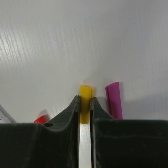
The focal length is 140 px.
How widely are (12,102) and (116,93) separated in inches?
4.59

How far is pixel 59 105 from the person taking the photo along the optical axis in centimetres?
15.6

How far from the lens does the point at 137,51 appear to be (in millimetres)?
138

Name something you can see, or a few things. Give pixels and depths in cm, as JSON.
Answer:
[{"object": "magenta cap", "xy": [113, 99], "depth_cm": 14.1}, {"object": "yellow cap", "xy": [86, 92], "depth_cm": 14.4}]

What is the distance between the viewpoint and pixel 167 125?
3.3 cm

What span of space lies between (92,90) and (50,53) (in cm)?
6.0

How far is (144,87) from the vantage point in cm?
14.3

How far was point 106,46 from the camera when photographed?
0.461 ft

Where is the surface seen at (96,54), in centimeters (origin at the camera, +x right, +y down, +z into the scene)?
(1.3, -3.0, 14.3)

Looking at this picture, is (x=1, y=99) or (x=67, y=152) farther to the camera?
(x=1, y=99)

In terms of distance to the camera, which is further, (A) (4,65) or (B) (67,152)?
(A) (4,65)

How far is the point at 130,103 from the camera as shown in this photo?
0.483ft

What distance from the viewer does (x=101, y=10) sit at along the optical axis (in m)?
0.135

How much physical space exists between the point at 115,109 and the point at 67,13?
110 millimetres

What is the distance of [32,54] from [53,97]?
5.1cm

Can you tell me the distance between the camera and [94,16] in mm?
137

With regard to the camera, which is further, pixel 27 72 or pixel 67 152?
pixel 27 72

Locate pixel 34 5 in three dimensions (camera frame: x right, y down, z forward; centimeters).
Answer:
(-5.0, -8.0, 14.2)
